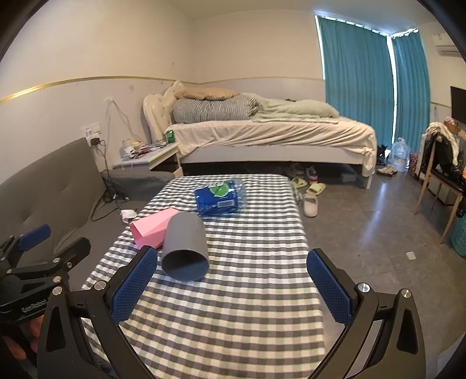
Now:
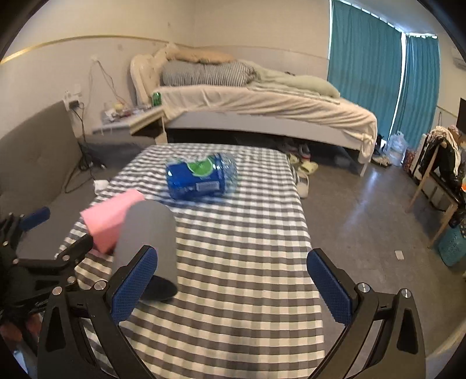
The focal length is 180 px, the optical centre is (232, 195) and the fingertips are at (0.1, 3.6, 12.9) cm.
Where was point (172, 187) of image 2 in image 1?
[200, 206]
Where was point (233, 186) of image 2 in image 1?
[245, 204]
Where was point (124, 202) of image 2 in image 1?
[166, 215]
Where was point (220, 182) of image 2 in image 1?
[235, 200]
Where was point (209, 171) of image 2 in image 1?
[226, 193]
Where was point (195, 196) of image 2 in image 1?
[217, 213]
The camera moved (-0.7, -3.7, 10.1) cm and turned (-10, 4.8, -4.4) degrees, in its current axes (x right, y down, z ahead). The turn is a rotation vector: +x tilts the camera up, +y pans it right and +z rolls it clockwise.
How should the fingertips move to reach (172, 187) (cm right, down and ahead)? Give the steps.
Same point in image 1: (200, 206)
Lens distortion: small
With the camera's turn undone = (200, 206) rotated by (10, -4.8, 4.4) degrees = (184, 171)
Parallax in y = 171 - 187 = -16 px
Pixels from centre = 171 - 195 = -24 px
Depth = (focal length * move down - pixels from centre * move ahead) / parallax = (180 * (-3.7) - (-24) * 10.1) / (-16) = (-666 - (-242.4)) / (-16) = -423.6 / (-16) = 26.5 cm
Right of the camera ≈ -9.2 cm
Down from the camera ≈ -1.2 cm
From the fingertips = (right, down, depth) - fingertips = (-9.2, -1.2, 26.5) - (0.1, 3.6, 12.9) = (-9.3, -4.8, 13.6) cm
Between the fingers? no
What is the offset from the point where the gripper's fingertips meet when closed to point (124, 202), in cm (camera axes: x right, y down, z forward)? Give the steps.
Same point in image 1: (166, 215)
Lens distortion: too large to triangulate
Estimated depth ≈ 21.1 cm
Right of the camera ≈ -14.6 cm
Down from the camera ≈ 0.9 cm
From the fingertips = (right, down, depth) - fingertips = (-14.6, 0.9, 21.1) - (0.1, 3.6, 12.9) = (-14.7, -2.7, 8.2) cm
Between the fingers? no
